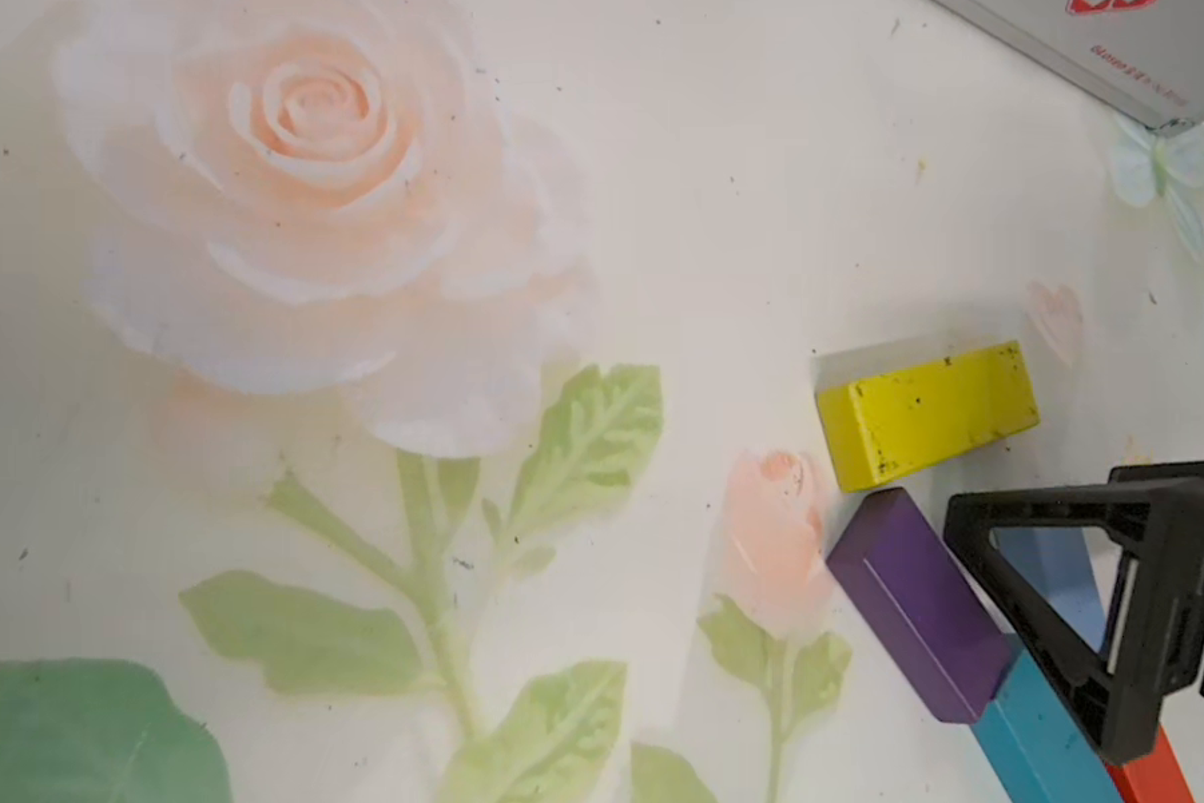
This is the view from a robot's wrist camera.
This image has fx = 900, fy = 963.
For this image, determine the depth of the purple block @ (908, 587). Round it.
Roughly 25cm.
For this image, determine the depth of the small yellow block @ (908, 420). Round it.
Roughly 27cm.
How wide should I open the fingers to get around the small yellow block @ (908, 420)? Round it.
My estimate is 3cm.
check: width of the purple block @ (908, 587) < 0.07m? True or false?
true
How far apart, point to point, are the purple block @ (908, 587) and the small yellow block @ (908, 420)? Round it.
My estimate is 5cm.
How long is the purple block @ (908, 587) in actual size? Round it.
7cm, roughly.
